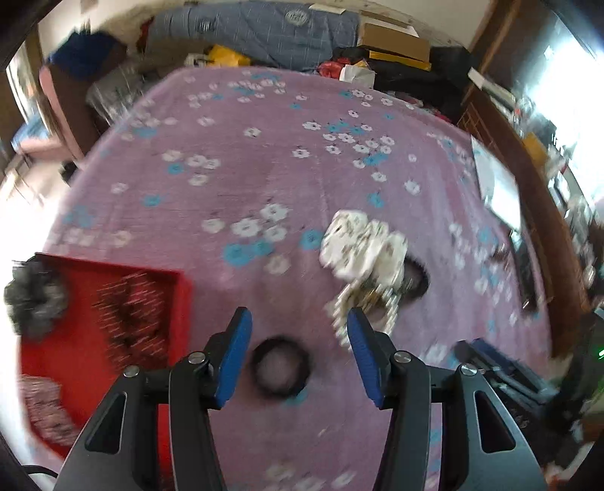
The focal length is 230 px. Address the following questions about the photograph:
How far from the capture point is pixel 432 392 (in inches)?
2.46

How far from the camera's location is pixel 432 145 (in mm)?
358

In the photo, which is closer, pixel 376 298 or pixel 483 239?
pixel 376 298

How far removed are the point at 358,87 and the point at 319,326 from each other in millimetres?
483

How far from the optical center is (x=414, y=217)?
0.276 meters

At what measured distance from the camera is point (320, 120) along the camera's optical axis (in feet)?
1.077

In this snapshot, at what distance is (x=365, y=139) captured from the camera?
1.064 feet

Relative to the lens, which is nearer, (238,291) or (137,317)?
(137,317)

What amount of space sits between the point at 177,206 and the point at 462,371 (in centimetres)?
27.6

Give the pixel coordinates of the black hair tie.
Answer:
(281,372)

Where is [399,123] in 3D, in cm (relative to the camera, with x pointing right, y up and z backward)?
(18.9, 24.8, -36.8)

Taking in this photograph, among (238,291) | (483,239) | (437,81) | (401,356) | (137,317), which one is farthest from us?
(437,81)

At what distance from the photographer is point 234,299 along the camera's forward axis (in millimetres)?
201

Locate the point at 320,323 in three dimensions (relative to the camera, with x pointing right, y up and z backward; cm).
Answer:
(1.8, -6.5, -20.5)

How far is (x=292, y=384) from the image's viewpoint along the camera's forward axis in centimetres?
17.7

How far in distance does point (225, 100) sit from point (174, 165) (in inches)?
6.70

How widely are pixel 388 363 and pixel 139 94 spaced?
152.4cm

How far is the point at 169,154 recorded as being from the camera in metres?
0.258
